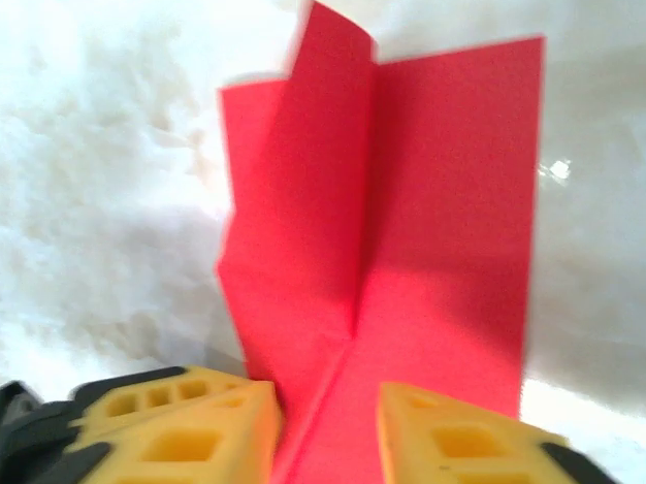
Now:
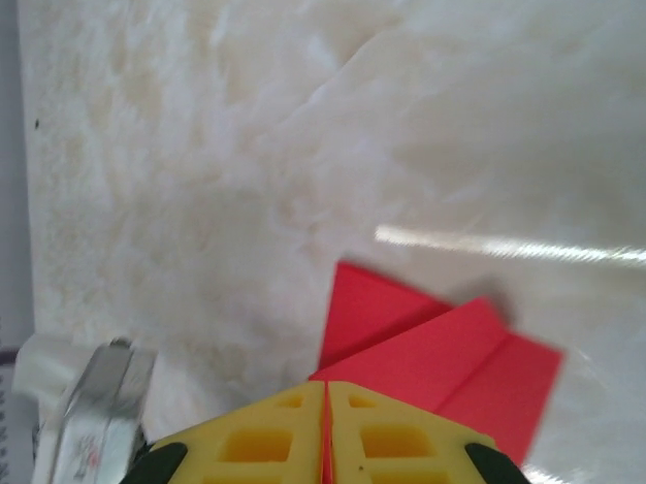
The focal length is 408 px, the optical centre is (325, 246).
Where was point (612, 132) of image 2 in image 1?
out of view
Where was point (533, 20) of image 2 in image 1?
out of view
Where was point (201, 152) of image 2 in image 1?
[48, 75]
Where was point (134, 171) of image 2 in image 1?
out of view
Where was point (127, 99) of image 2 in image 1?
out of view
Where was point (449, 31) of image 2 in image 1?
out of view
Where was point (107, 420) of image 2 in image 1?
moved
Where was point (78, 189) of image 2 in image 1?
out of view
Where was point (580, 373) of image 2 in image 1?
[571, 244]
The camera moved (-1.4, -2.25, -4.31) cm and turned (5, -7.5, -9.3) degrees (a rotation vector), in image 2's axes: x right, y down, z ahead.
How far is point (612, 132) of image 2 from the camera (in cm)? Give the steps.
Same point in image 1: out of view, so can't triangulate
Estimated depth ≈ 11.6 cm
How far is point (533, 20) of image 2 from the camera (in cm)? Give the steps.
Same point in image 1: out of view, so can't triangulate
Estimated depth ≈ 12.7 cm
